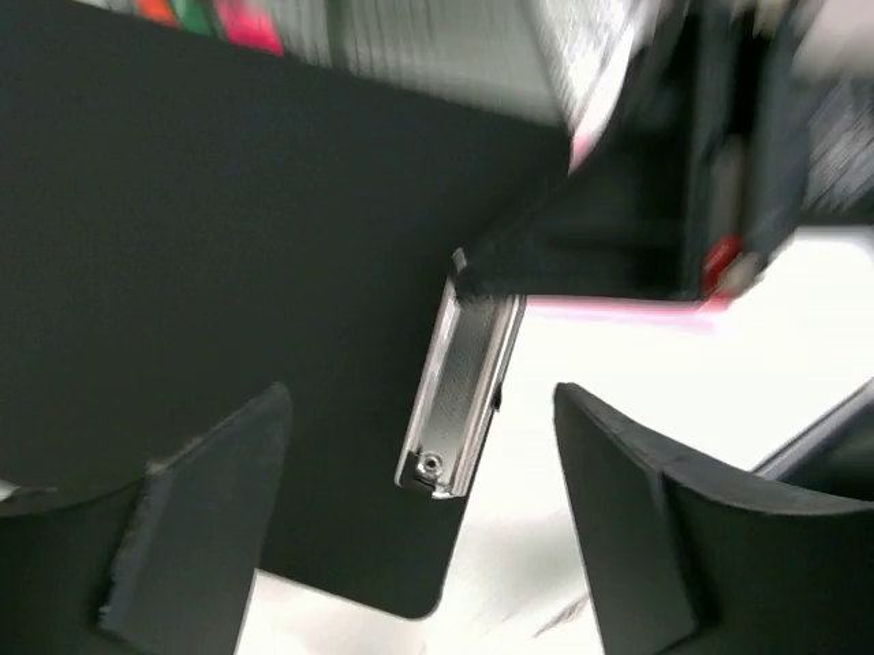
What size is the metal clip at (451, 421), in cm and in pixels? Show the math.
Real span ≈ 8.5 cm
Endpoints: (431, 497), (484, 300)
Span in pixels = √((484 − 431)² + (497 − 300)²) = 204 px
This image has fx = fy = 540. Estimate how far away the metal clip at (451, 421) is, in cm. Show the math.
Depth = focal length × real span ÷ span in pixels = 540 × 8.5 ÷ 204 = 22.5 cm
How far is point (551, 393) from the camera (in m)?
0.397
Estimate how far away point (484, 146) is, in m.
0.218
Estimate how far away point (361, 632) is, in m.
0.304
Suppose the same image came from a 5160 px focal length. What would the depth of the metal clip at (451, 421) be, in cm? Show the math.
Depth = focal length × real span ÷ span in pixels = 5160 × 8.5 ÷ 204 = 215.0 cm
